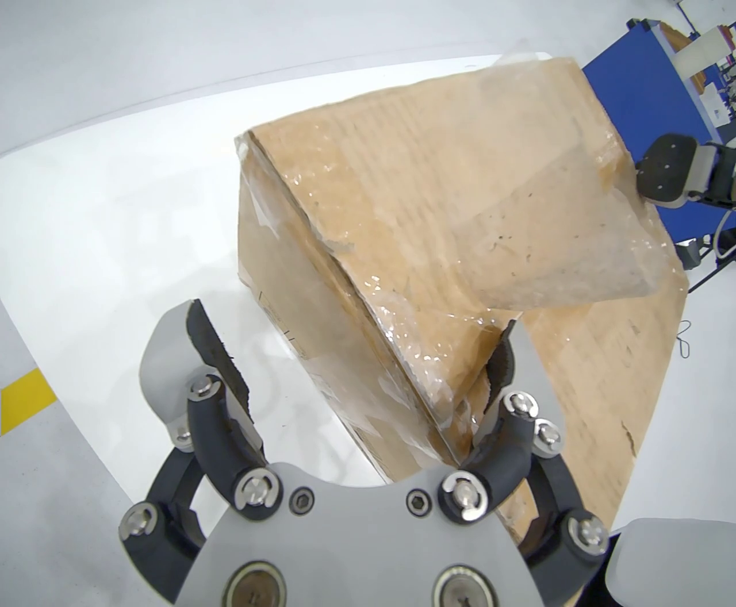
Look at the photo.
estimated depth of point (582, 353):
0.142 metres
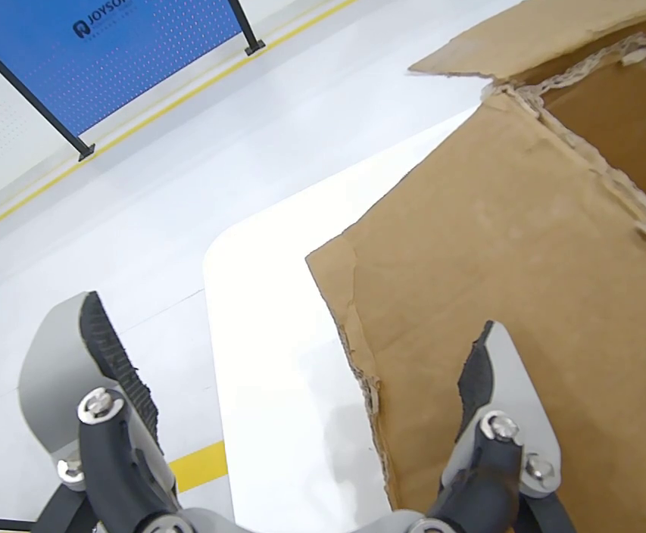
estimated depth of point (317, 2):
2.614 metres
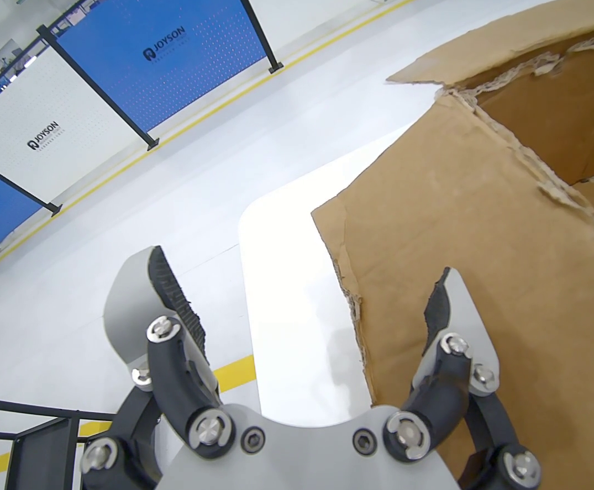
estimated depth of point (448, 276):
0.105 metres
